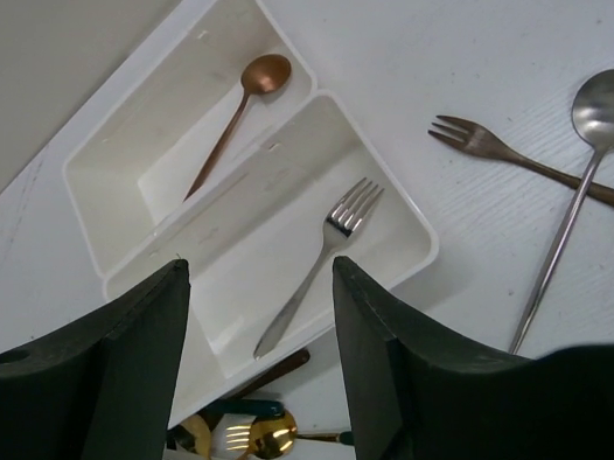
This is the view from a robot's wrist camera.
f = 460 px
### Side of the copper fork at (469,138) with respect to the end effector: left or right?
right

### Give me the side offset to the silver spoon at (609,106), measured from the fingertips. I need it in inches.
right: 9.0 in

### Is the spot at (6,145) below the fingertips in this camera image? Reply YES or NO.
NO

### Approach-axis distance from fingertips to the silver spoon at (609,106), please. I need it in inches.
6.6 in

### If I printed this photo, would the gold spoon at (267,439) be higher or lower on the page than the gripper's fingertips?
lower

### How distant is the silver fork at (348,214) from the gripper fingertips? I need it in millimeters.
251 mm

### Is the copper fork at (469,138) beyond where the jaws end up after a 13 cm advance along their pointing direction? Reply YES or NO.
YES

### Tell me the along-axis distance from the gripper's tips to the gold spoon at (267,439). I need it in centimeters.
2.5 cm

